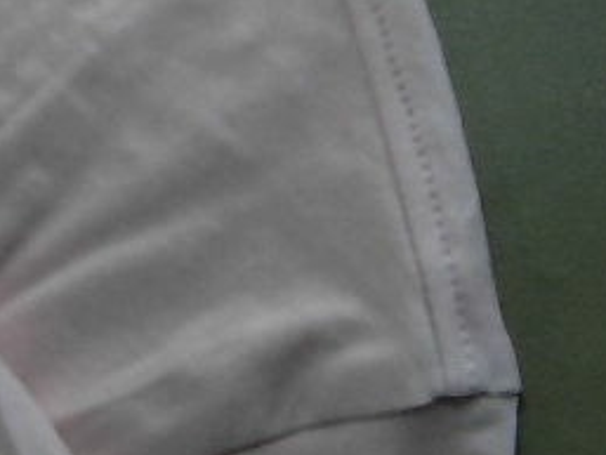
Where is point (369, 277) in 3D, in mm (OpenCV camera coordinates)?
(10, 7, 167)

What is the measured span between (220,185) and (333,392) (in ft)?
0.118

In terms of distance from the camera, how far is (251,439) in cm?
16.8

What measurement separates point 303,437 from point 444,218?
3.9cm

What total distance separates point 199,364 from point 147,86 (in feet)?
0.147

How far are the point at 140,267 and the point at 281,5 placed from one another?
0.154ft

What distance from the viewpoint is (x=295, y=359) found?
0.168m

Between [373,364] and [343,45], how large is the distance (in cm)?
4.9

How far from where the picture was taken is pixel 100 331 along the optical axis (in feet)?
0.563

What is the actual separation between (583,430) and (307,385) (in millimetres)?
40

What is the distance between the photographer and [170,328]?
17.0 centimetres

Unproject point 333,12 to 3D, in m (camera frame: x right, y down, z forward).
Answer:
(0.005, -0.033, 0.169)

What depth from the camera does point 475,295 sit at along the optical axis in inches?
6.50

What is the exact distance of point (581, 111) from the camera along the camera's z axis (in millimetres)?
165

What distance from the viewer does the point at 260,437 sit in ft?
0.551

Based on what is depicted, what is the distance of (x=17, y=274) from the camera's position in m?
0.174

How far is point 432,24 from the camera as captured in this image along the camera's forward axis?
0.168 meters

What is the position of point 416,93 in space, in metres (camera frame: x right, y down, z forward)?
(0.017, -0.020, 0.167)
